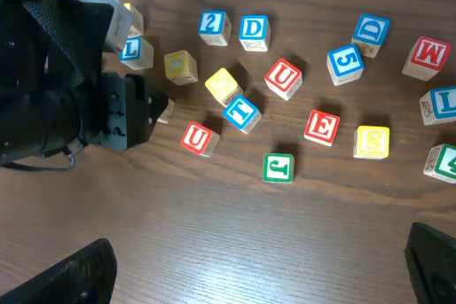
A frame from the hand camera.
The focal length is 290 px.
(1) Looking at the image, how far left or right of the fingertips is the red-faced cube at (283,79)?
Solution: Right: 3.3 centimeters
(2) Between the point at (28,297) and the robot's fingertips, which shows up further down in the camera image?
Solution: The point at (28,297)
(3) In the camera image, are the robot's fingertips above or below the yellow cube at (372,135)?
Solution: Below
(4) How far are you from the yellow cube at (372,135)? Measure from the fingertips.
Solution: 23.3 centimeters
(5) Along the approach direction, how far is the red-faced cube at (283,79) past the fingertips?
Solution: 24.6 centimeters
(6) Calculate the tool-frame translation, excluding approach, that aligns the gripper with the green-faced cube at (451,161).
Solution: Right: 18.7 centimeters; down: 5.1 centimeters
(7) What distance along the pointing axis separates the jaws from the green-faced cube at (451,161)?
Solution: 17.0 centimeters
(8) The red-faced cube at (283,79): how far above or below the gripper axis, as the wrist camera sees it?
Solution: Up: 1.1 centimeters
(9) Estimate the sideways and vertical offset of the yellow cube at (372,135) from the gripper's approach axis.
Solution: Right: 11.9 centimeters; down: 3.4 centimeters
